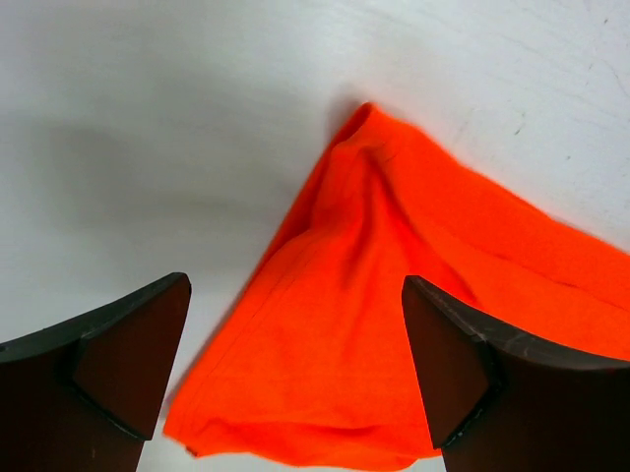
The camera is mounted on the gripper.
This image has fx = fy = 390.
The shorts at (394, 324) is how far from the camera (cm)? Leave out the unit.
27.2
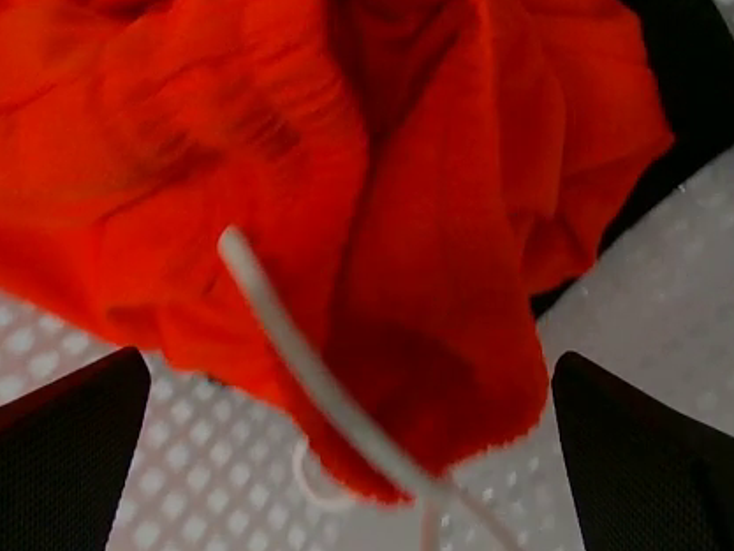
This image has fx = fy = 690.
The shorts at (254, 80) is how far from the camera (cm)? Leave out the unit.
12.6
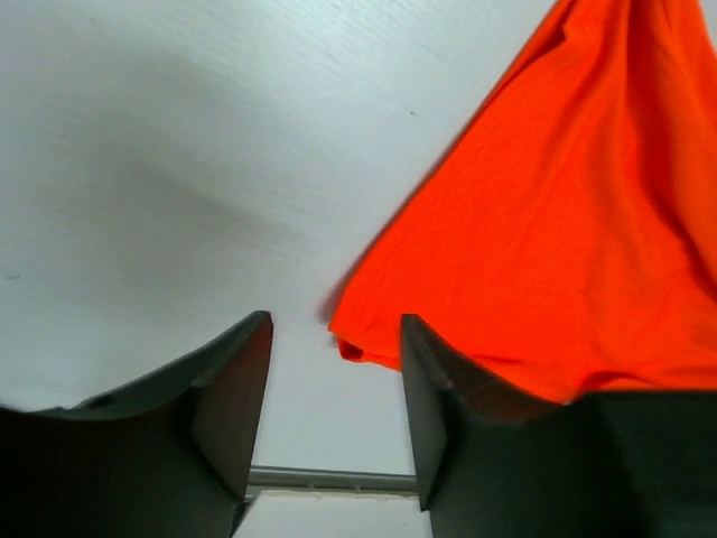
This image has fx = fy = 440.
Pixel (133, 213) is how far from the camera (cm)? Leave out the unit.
21.7
